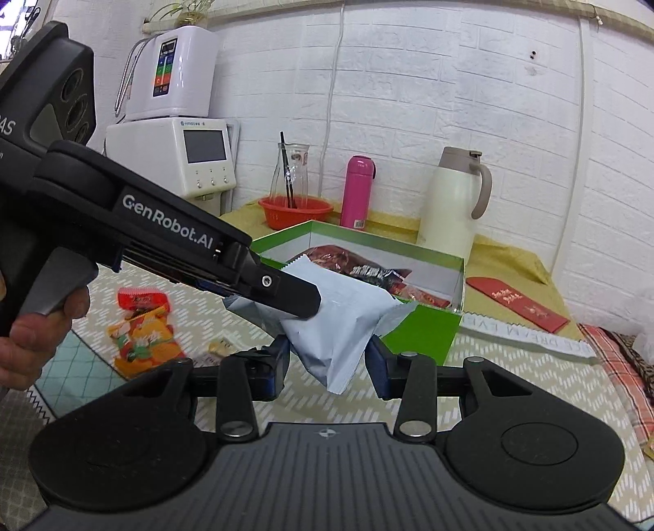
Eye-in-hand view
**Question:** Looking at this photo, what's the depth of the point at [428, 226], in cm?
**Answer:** 63.9 centimeters

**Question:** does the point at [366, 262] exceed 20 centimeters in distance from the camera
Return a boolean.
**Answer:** true

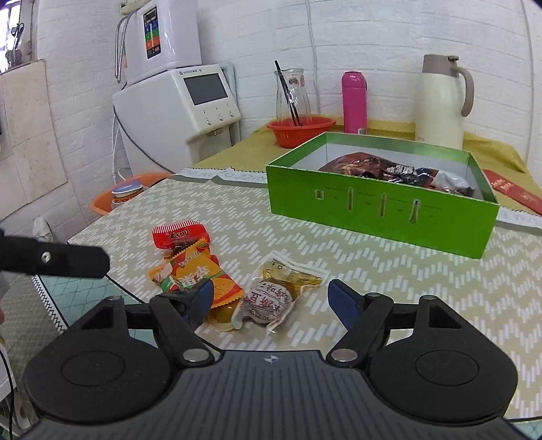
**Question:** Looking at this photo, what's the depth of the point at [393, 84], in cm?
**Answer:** 55.3 centimeters

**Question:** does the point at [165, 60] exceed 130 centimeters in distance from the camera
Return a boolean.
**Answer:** false

